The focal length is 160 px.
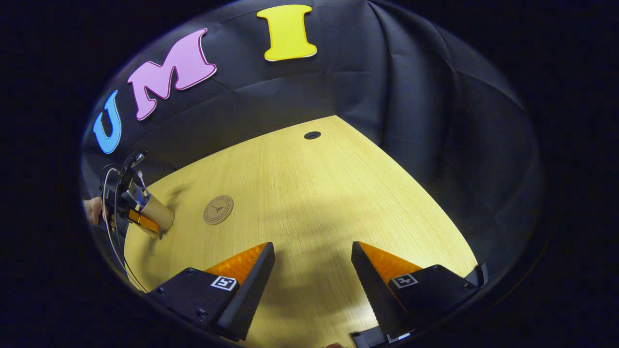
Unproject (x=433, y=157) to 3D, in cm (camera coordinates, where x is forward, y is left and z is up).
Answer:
(42.0, -43.6, 8.6)

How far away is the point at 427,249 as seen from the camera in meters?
0.152

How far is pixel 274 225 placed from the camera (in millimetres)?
250

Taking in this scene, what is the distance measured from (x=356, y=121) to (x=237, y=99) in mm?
455

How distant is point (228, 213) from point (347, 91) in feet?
1.888

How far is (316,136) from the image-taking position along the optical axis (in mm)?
466

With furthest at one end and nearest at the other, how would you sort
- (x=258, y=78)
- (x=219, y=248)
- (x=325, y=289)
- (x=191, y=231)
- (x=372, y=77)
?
(x=372, y=77) → (x=258, y=78) → (x=191, y=231) → (x=219, y=248) → (x=325, y=289)

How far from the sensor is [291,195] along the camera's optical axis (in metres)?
0.298

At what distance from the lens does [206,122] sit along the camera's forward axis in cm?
42.6

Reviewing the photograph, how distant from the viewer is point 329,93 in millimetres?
478

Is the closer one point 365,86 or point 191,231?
point 191,231

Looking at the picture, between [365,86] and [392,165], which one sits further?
[365,86]

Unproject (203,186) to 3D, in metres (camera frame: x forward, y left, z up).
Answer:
(0.392, 0.324, -0.026)

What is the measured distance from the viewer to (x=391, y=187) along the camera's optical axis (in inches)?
10.21

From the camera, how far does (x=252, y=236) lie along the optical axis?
0.239m

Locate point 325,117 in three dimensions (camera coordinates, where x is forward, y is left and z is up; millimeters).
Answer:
(571, -59, 276)

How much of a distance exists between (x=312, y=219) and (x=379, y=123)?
52.2cm

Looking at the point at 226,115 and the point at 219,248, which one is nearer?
the point at 219,248

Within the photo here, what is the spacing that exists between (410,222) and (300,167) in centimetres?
26.4

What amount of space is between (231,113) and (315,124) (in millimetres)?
306

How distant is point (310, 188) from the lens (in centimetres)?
30.2

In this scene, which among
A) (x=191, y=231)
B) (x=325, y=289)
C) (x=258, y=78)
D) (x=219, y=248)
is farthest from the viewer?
(x=258, y=78)

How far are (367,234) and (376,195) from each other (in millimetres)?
87
